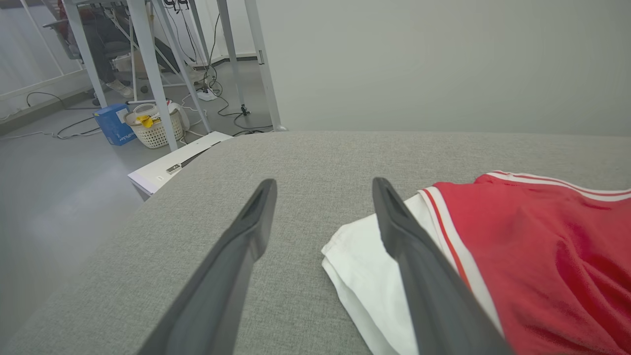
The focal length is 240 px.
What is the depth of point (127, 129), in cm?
125.5
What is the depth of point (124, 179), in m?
1.006
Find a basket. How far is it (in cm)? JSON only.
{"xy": [152, 136], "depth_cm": 111.8}
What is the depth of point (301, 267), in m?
0.190
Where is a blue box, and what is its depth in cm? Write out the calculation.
Pixel: (119, 133)
Endpoints: (108, 106), (125, 142)
Span in the image = √((125 − 108)² + (142 − 106)²) = 40 px
True span ≈ 18.9 cm
Depth = focal length × true span ÷ span in the image = 240 × 18.9 ÷ 40 = 113.4 cm
